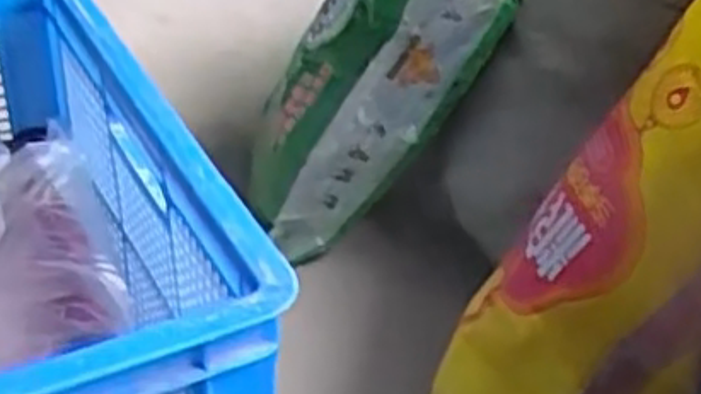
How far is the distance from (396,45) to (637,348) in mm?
476

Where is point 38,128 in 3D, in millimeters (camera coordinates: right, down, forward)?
(-301, -66, 1051)

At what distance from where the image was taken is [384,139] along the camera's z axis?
131.6 cm

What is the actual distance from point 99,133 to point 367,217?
52.8cm

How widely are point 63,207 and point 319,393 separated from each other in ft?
1.29

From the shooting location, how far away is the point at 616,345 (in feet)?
3.22

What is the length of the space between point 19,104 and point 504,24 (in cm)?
55.0

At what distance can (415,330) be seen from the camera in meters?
1.22

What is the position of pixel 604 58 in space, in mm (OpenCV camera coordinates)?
(285, -155, 1171)

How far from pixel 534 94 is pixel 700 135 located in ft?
1.10

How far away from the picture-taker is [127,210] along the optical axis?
933 mm

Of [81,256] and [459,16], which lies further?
[459,16]

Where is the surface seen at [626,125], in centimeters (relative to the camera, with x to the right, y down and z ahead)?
(25.0, -6.5, 94.5)

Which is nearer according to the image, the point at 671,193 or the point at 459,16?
the point at 671,193

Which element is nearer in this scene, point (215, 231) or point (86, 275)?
point (215, 231)

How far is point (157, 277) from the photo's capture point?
88.6 centimetres

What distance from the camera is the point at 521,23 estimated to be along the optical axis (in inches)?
48.96

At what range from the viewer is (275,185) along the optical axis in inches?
52.58

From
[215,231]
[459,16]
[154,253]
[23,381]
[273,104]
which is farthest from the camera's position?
[273,104]

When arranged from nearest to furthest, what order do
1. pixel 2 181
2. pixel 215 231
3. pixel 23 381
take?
pixel 23 381 → pixel 215 231 → pixel 2 181

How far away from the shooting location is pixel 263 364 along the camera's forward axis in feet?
2.32

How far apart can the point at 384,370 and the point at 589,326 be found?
1.000ft

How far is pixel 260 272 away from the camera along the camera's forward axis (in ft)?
2.23
